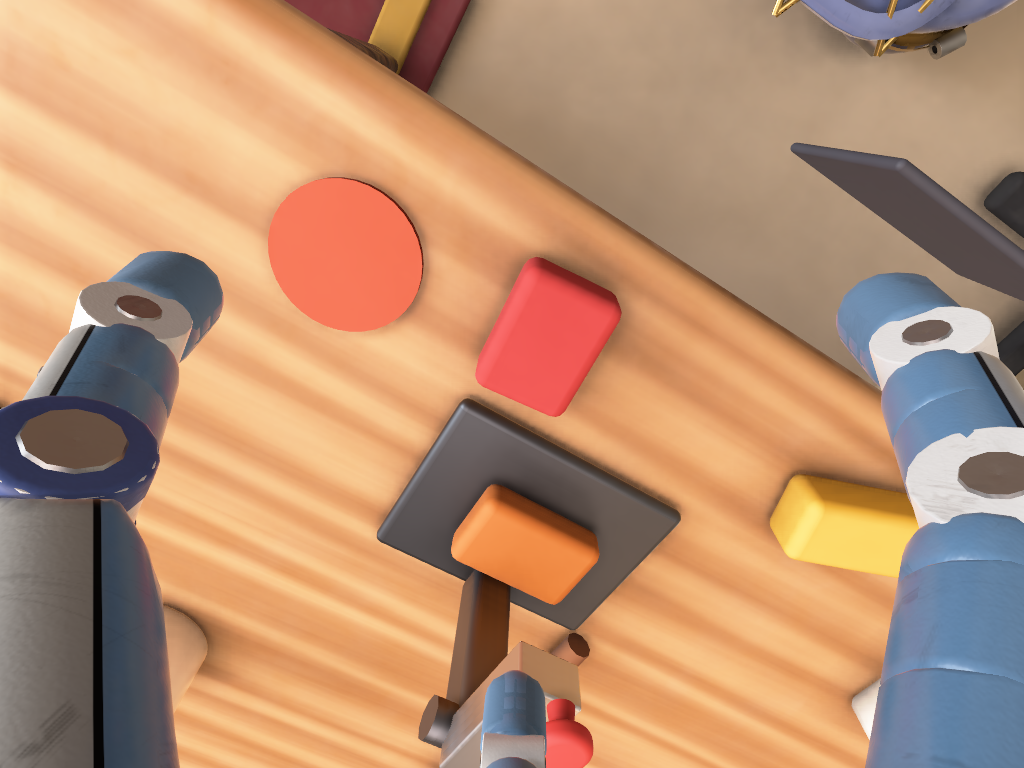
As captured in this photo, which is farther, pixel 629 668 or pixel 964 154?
pixel 964 154

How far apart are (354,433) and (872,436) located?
348 millimetres

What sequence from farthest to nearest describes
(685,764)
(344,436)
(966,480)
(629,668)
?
(685,764)
(629,668)
(344,436)
(966,480)

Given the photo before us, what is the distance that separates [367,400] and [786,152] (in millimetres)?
904

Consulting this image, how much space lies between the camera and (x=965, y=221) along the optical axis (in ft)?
0.71

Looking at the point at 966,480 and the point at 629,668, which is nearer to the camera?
the point at 966,480

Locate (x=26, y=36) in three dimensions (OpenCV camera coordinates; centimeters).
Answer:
(-24.8, -17.7, 28.6)

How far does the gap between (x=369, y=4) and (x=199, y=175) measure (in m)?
0.72

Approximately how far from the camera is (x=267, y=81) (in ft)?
0.96

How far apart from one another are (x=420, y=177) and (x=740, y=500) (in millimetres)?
304

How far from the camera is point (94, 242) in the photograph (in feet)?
1.09

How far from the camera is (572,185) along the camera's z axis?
3.251ft

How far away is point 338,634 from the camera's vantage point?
0.48 metres

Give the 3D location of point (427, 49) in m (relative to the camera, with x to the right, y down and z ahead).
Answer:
(-0.133, -0.527, 0.884)

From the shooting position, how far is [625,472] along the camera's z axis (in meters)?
0.39

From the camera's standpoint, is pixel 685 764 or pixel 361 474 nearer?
pixel 361 474

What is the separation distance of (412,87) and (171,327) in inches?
10.22

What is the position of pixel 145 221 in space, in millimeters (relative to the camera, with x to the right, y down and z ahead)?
(-213, -95, 327)

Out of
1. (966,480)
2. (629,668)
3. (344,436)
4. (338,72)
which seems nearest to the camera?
(966,480)

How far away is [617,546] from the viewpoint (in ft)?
1.33

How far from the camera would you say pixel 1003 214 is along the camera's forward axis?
93.9 cm

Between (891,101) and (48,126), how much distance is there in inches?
43.72

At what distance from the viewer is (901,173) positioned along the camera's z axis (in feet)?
0.69
